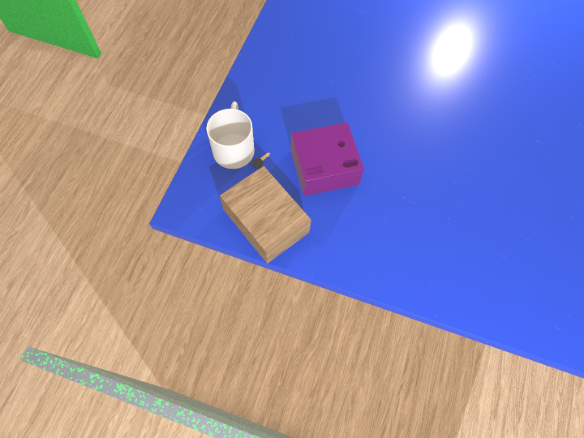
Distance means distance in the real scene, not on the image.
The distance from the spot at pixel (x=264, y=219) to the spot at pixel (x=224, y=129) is 241mm.
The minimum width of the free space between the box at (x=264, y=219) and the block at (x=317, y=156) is 41mm.
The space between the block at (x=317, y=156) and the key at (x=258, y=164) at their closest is 44mm.
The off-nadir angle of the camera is 24°.
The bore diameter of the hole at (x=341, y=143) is 15mm.
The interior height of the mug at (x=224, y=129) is 80mm.
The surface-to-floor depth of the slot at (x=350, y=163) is 10mm.
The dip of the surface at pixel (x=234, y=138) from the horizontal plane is 1°.
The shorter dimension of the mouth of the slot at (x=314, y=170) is 14mm.
